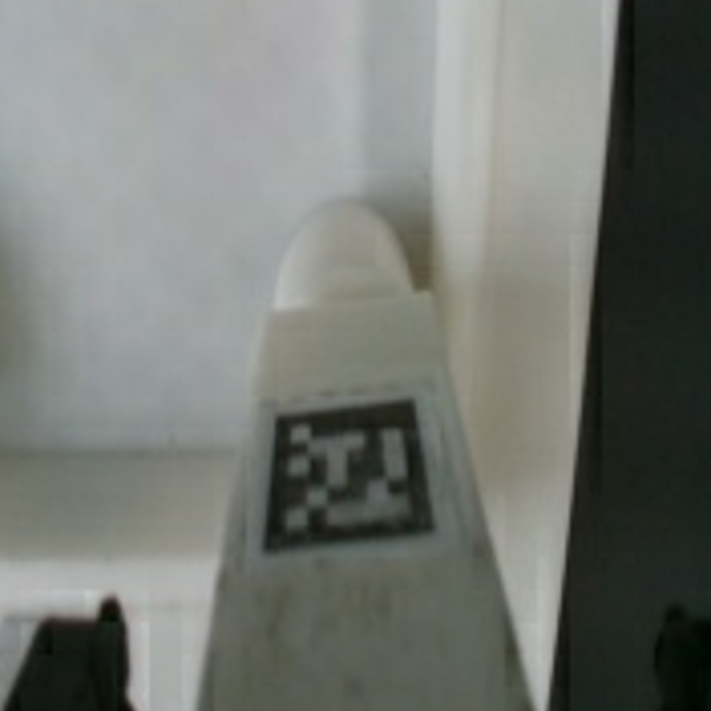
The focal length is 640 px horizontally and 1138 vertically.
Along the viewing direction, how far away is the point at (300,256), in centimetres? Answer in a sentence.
In this image, the depth of the point at (300,256) is roughly 13.3 cm.
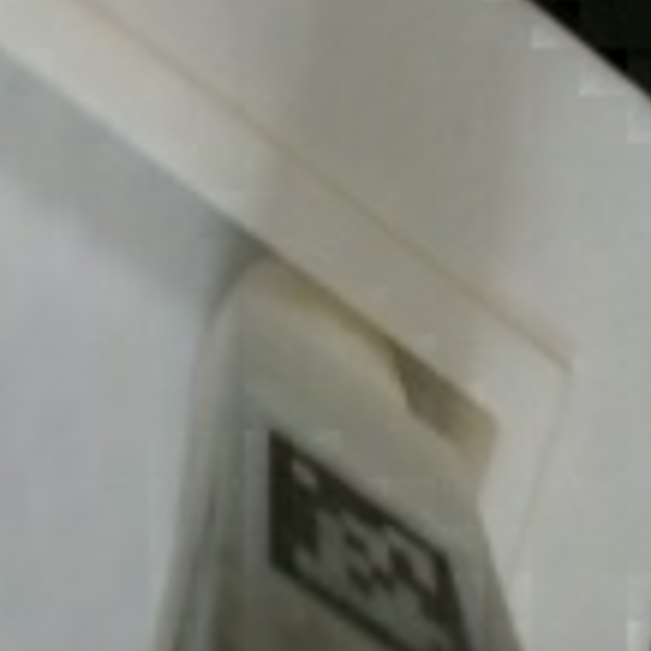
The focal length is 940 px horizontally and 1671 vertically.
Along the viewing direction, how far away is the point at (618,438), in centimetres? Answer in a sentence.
In this image, the depth of the point at (618,438) is roughly 12.4 cm.
